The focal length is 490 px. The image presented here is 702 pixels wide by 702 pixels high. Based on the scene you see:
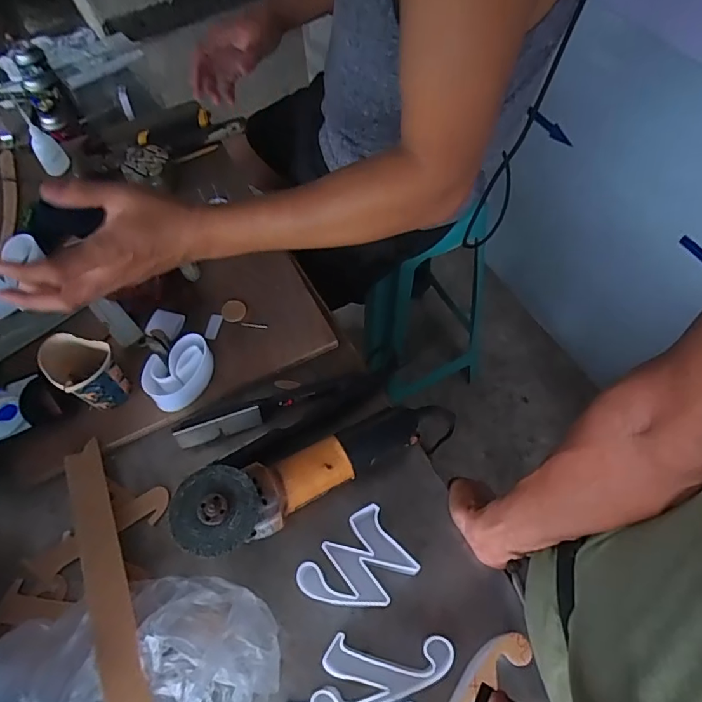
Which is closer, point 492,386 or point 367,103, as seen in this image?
point 367,103

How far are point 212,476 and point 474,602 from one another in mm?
308

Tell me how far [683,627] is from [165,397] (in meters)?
0.537

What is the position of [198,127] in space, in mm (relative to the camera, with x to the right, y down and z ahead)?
(-264, -389, 856)

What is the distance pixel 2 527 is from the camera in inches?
23.01

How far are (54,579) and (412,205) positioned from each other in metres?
0.555

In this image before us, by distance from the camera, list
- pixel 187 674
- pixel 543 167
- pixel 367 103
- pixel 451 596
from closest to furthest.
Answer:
pixel 187 674, pixel 451 596, pixel 367 103, pixel 543 167

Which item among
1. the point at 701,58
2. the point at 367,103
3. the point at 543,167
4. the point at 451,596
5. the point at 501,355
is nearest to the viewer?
the point at 451,596

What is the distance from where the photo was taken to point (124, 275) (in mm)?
447

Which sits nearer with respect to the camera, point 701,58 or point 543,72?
point 543,72

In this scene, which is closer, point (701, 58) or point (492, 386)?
point (701, 58)

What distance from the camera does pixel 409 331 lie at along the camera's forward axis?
1.487m

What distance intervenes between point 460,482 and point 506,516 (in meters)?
0.096

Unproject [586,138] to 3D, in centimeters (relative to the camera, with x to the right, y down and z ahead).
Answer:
(59.8, -54.0, 125.2)

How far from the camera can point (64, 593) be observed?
1.752 ft

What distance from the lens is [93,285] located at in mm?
432

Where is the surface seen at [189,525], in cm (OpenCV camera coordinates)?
(-15.8, 17.0, 48.0)

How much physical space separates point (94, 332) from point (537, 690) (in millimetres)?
655

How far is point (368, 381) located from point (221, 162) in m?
0.514

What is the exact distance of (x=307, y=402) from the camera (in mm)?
617

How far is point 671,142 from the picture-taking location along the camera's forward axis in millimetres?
1198

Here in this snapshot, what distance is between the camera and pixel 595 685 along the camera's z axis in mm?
318

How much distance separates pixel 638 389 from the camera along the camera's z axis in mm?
316
